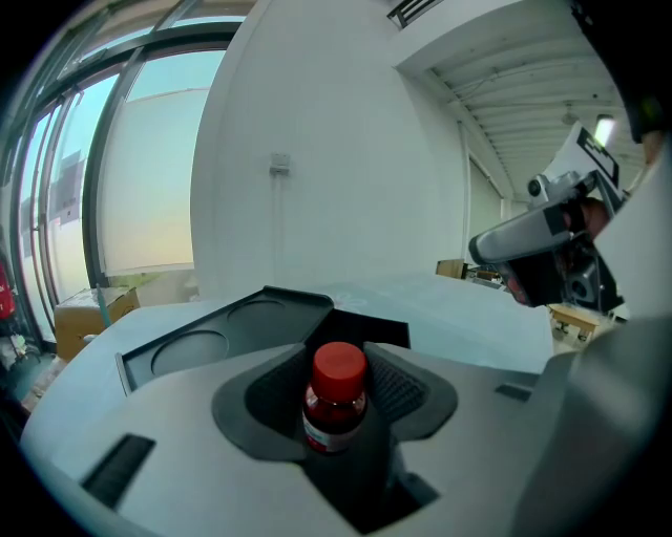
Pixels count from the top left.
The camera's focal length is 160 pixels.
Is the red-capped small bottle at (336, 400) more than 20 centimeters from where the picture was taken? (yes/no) no
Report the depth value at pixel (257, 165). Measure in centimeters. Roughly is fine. Looks like 57 centimeters.
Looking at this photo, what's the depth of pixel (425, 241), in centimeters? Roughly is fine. Approximately 114 centimeters.
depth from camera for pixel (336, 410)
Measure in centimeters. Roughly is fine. Looks like 7 centimeters.
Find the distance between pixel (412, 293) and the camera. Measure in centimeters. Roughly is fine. 47 centimeters or so.
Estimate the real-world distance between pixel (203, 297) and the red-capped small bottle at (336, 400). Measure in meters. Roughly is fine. ~0.75 meters
